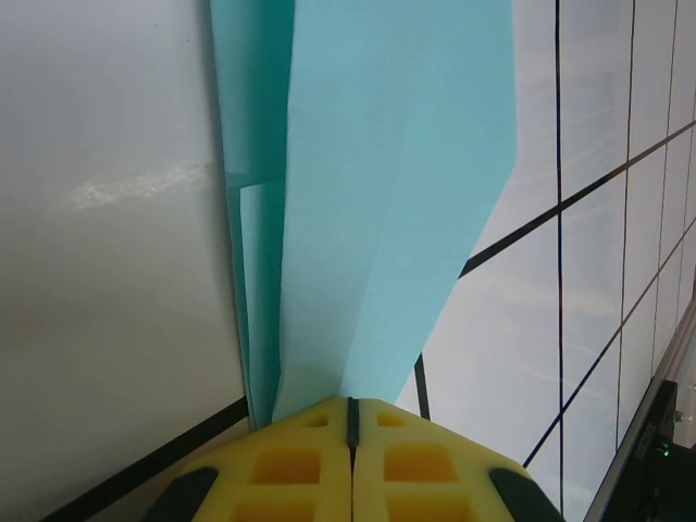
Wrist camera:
How much more distant from the viewpoint is the point at (x=671, y=357) than the point at (x=327, y=230)? Reply in plain English. -> Approximately 13.0 in.
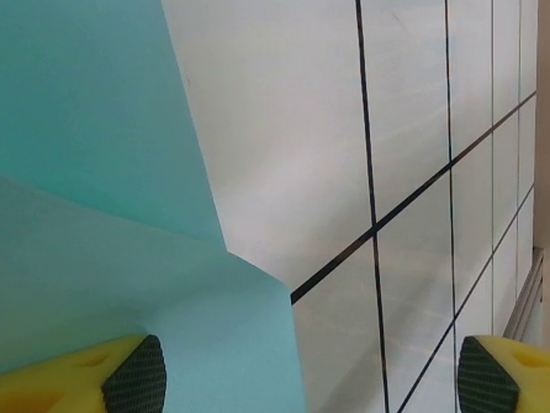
How much more distant from the viewpoint is the point at (x=340, y=38) than the point at (x=15, y=296)? Reply in plain English. -> Approximately 3.2 in.
